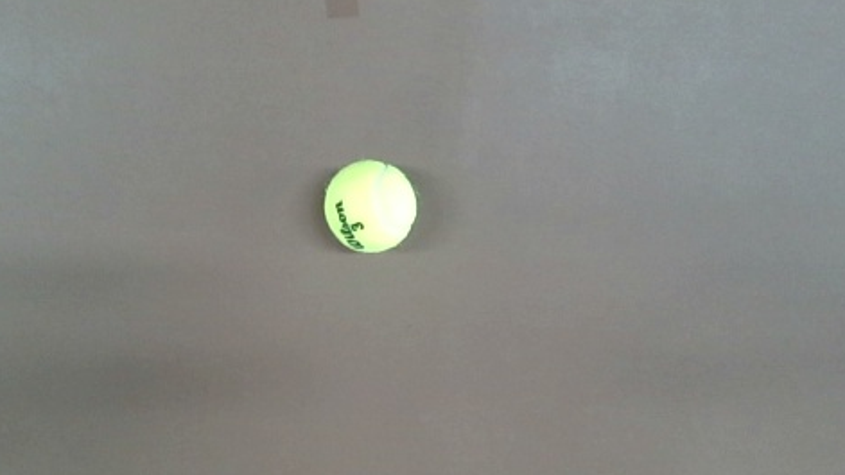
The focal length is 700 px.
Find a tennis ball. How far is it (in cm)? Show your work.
Pixel: (370, 198)
Endpoints: (325, 206), (417, 206)
Apparent span = 417 − 325 = 92 px
Physical span ≈ 6.8 cm
Depth = focal length × physical span ÷ apparent span = 700 × 6.8 ÷ 92 = 51.7 cm
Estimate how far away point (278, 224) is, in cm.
54.9
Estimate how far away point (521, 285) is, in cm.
56.4
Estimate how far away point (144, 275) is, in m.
0.553
